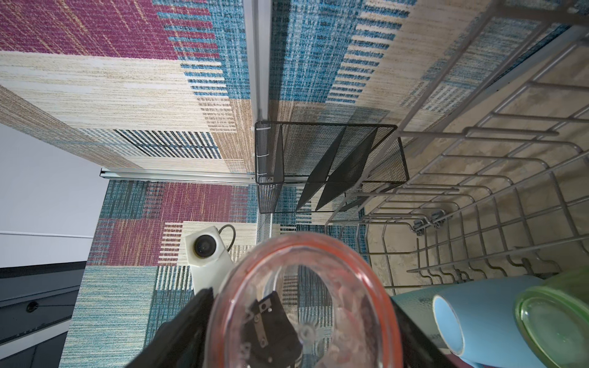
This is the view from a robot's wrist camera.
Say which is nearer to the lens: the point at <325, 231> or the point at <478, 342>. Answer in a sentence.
The point at <478, 342> is in front.
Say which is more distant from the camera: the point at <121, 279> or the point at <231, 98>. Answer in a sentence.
The farther one is the point at <121, 279>.
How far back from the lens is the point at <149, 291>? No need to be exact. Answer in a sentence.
The depth is 67 cm.
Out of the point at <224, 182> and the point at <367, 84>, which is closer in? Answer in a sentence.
That would be the point at <367, 84>.
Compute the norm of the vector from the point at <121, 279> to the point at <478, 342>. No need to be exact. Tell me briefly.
Estimated: 88 cm.
